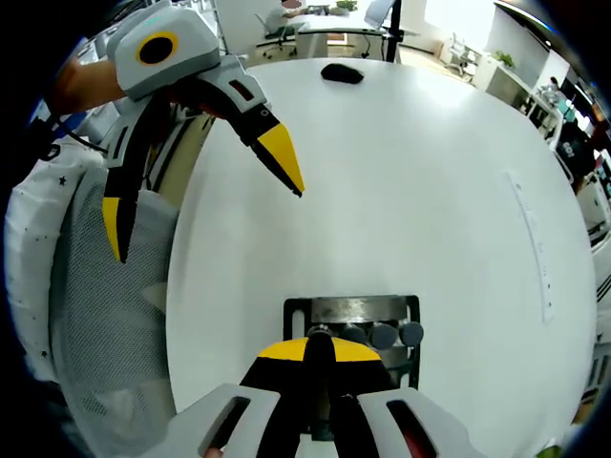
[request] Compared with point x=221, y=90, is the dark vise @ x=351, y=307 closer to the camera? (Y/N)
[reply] N
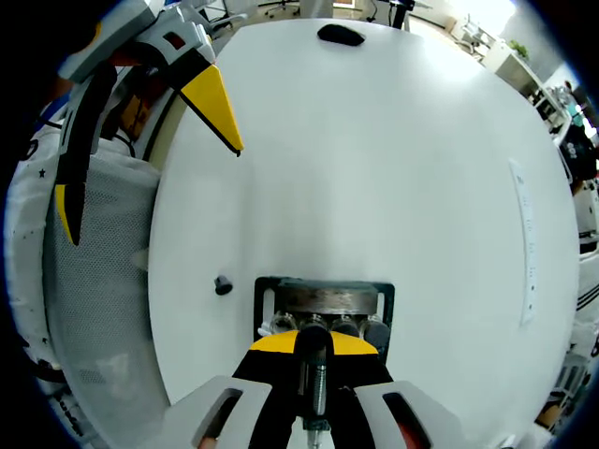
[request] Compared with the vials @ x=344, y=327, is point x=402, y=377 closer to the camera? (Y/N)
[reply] N
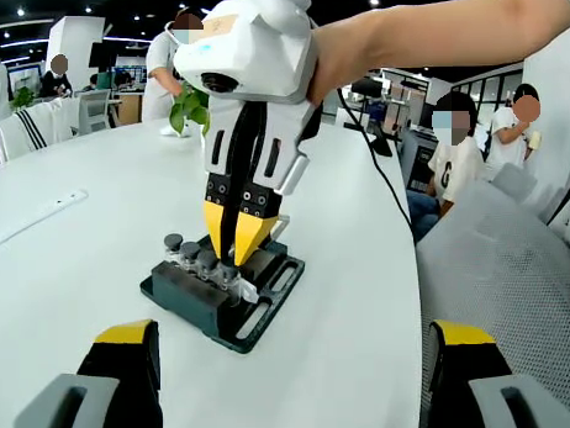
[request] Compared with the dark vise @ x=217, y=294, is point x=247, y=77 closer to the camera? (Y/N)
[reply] Y
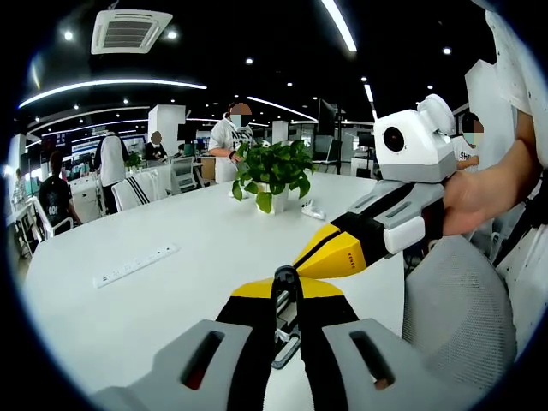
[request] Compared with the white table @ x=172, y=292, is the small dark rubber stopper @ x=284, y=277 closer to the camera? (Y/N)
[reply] Y
